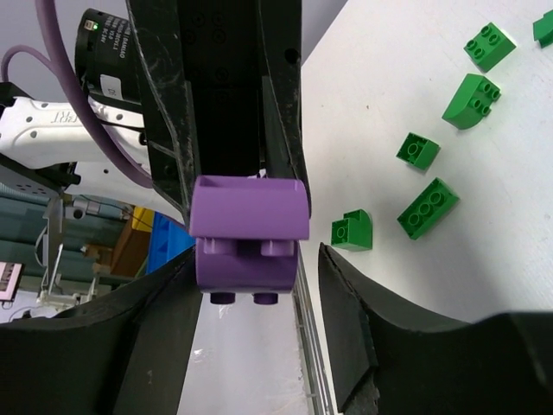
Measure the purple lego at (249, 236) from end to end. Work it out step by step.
Actual size ≈ 3.6 cm
Endpoints: (249, 178), (249, 292)
Size in pixels = 292 − 178 = 114 px
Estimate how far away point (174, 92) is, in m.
0.140
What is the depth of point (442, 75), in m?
0.393
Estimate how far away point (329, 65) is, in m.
0.608
